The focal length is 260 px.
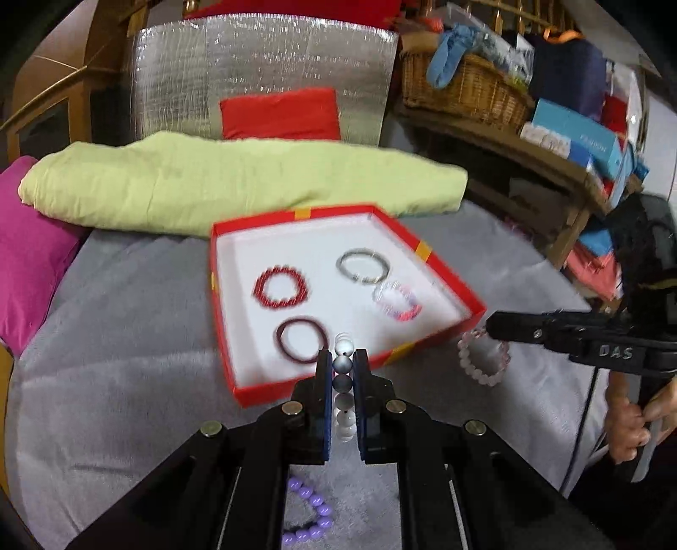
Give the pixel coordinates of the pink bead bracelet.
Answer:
(485, 358)

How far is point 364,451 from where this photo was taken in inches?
2.68

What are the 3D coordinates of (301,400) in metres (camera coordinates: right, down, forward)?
(-0.013, 0.040, 0.089)

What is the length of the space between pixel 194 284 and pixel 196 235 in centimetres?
11.1

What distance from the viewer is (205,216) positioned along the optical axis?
328 millimetres

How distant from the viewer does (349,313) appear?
0.263m

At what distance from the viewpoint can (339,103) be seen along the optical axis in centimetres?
79.1

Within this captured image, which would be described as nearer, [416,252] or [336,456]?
[336,456]

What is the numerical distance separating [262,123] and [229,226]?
586mm

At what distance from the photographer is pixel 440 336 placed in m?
0.234

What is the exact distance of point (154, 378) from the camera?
0.590ft

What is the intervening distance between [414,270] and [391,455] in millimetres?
293

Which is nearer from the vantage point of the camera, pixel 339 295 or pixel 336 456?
pixel 336 456

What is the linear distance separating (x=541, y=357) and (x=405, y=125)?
107.4 centimetres

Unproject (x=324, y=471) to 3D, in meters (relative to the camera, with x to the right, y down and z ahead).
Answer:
(-0.009, 0.127, 0.151)

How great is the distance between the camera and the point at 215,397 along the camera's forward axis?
183 millimetres

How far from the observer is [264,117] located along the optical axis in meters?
0.693

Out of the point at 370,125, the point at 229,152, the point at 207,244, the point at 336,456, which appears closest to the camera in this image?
the point at 336,456
